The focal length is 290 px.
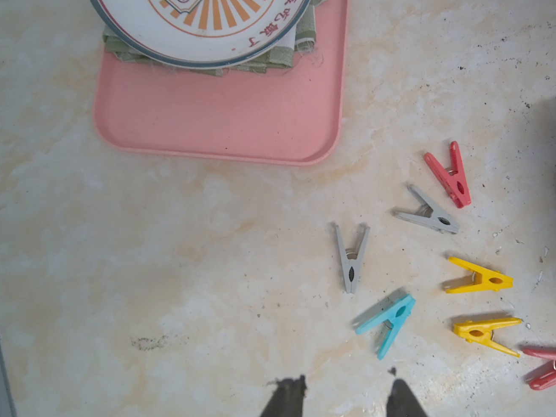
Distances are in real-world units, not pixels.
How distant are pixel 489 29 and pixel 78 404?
484 mm

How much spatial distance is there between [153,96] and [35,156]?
0.116 meters

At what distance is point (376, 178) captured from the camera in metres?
0.248

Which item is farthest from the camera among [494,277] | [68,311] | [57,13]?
[57,13]

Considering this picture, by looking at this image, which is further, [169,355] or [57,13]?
[57,13]

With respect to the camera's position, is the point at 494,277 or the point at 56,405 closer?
the point at 494,277

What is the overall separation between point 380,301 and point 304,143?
5.83 inches

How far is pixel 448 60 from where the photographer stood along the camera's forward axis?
252mm

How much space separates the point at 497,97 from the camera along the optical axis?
23.8 centimetres

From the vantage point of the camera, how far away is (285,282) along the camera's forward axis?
0.249 m

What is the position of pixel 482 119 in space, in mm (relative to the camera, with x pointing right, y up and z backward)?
(189, 78, -237)

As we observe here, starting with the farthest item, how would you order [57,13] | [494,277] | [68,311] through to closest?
[57,13]
[68,311]
[494,277]

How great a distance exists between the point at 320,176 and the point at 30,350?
28.3cm

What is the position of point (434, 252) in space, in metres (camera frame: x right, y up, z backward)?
(0.138, -0.036, -0.228)

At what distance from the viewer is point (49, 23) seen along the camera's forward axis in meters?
0.328

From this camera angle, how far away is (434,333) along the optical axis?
0.218 m

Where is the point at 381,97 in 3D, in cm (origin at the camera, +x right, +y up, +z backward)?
(9.8, 9.7, -25.8)

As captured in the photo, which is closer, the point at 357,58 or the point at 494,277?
the point at 494,277

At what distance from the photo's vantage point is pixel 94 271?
283 mm

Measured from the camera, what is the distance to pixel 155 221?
0.280 metres

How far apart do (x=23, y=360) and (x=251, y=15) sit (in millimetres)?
342

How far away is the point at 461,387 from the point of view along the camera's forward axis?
0.208 m

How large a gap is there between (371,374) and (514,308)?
0.444 feet
